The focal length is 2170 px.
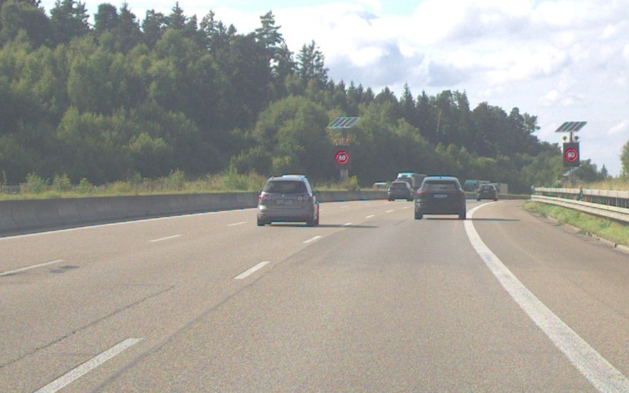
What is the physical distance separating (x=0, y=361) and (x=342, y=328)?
15.2 ft

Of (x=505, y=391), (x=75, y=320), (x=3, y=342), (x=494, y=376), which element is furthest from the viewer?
(x=75, y=320)

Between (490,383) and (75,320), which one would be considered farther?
(75,320)

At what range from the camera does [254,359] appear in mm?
17679

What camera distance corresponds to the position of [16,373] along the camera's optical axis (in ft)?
52.9

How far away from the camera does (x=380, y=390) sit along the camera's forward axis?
15.1 m

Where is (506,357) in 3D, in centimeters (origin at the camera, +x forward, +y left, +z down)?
(1797, -159, 132)

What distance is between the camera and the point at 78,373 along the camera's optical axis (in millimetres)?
16159

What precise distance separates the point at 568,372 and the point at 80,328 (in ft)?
19.3

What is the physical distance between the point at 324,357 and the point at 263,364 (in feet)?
2.94

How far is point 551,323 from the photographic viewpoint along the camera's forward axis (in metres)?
22.0

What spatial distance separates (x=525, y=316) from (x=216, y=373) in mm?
7537

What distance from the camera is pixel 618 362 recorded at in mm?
17516

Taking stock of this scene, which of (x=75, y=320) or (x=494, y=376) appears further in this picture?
(x=75, y=320)

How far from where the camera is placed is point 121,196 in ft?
245

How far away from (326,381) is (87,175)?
61934 mm

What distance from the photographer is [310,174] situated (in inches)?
2599

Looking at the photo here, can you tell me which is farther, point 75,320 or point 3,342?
point 75,320

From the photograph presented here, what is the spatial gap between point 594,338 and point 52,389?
6.59 metres

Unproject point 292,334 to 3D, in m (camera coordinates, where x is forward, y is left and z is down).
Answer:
(20.18, 0.20, 1.27)

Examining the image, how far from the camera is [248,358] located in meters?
17.7

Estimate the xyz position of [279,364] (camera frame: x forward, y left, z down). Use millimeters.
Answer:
(16956, 276, 1304)

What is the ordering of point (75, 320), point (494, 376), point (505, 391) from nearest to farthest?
1. point (505, 391)
2. point (494, 376)
3. point (75, 320)
